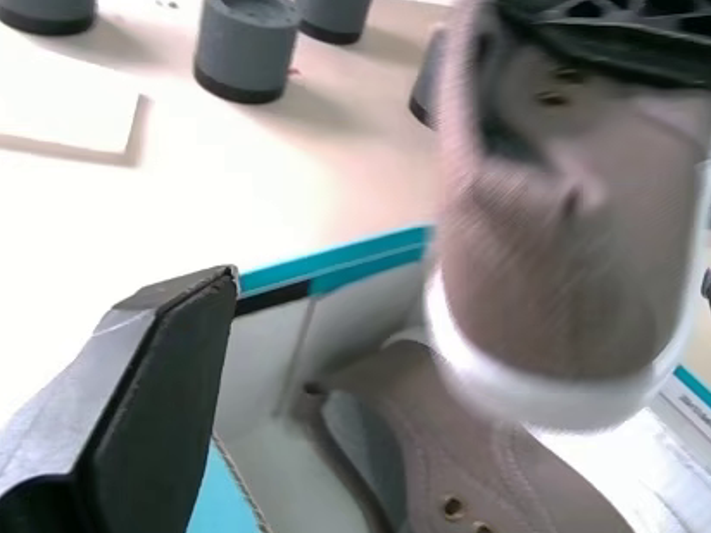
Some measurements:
Q: Could you estimate how far the spot at pixel (271, 40) is from the camera?
Options: 25.4 cm | 35.6 cm
A: 35.6 cm
Q: Could you estimate how far the spot at pixel (506, 0) is from the camera?
Options: 3.6 cm | 13.7 cm | 7.0 cm | 1.8 cm
A: 13.7 cm
Q: Could you estimate how far the spot at pixel (568, 249) is from the camera?
Options: 17.8 cm | 11.3 cm | 7.2 cm
A: 11.3 cm
